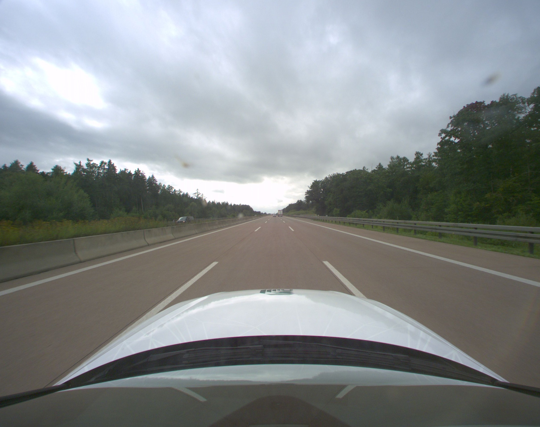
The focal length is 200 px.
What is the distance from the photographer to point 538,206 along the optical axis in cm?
2540

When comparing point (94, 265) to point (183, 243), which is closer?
point (94, 265)

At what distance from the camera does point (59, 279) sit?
197 inches

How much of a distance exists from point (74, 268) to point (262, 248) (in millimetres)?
6203

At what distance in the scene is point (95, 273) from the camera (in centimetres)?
546

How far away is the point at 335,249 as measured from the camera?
8.53 meters

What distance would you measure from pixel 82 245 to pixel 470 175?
156 feet

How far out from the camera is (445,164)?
35294mm

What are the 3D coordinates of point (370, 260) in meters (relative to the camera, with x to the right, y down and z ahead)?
(3.04, 1.51, 6.36)

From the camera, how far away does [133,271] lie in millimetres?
5489

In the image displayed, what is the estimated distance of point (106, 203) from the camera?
79.7 meters

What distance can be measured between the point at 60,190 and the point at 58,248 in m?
47.9

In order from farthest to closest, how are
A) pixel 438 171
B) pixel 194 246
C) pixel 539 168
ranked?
pixel 438 171, pixel 539 168, pixel 194 246

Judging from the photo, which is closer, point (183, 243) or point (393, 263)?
point (393, 263)

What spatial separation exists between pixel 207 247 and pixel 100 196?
92926 millimetres

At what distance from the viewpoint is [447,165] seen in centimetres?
3462

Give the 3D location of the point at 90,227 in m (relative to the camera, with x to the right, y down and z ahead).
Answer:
(-7.18, 0.60, 7.91)

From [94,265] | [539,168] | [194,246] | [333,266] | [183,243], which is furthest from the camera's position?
[539,168]

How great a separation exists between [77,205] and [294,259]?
5482 centimetres

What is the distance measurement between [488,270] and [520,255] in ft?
10.8

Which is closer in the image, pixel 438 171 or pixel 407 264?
pixel 407 264

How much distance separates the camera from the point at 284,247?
9.31 meters

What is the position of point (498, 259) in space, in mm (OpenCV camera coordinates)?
(7009, 1463, 6314)
